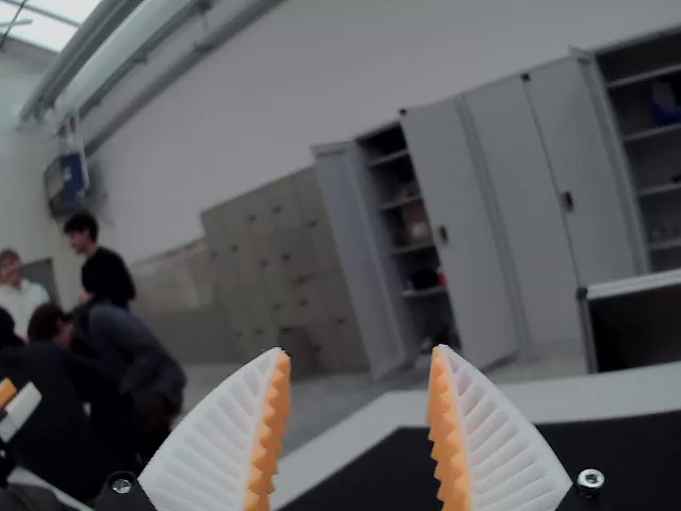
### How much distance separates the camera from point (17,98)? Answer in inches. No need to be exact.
Around 257 in.

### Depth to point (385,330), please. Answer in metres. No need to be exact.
Around 4.37 m.

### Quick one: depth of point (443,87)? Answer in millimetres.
Around 4029 mm.

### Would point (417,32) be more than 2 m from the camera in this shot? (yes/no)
Yes.

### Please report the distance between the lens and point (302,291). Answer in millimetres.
Around 5094 mm.

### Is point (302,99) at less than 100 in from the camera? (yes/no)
No.

